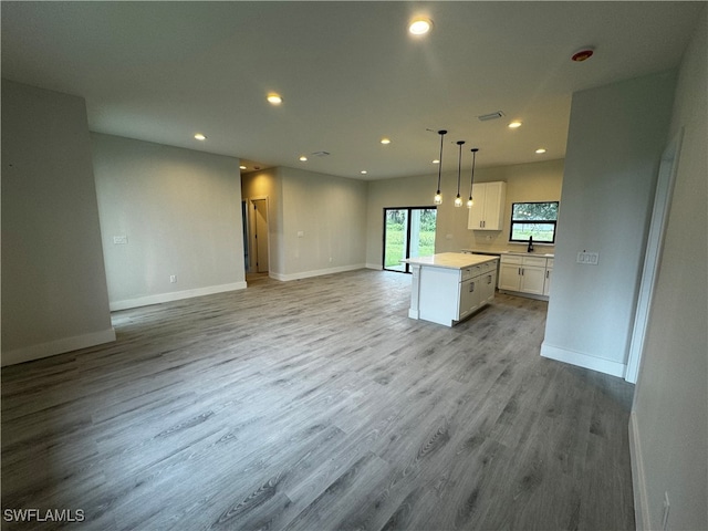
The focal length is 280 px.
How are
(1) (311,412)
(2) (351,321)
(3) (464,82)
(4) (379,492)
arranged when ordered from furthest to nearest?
(2) (351,321) → (3) (464,82) → (1) (311,412) → (4) (379,492)

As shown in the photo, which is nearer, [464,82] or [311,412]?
[311,412]

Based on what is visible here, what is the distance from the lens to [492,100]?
294 cm

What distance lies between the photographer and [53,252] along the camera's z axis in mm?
2990

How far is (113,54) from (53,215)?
1819 millimetres

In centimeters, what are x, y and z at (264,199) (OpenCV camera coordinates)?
(-235, -174, 741)

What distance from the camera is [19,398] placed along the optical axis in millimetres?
2283

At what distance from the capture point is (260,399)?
2.32 metres

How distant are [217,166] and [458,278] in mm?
4983

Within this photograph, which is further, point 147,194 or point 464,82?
point 147,194

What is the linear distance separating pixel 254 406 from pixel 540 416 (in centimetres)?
222

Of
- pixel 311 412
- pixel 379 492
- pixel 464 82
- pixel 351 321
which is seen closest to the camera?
pixel 379 492

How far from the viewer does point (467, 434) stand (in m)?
1.97

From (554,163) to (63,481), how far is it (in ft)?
25.4

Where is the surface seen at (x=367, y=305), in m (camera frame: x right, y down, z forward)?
(0.25, 0.72, 4.99)

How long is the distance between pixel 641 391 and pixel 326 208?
691 cm

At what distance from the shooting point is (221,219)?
5.77 meters

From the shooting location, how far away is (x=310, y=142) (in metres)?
4.58

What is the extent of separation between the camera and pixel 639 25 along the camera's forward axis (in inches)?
71.4

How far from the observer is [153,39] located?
6.79 feet

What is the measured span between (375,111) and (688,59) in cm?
250

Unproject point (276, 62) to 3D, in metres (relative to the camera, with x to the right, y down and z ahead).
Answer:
(-0.65, -1.68, 2.32)

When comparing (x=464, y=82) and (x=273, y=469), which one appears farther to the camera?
(x=464, y=82)
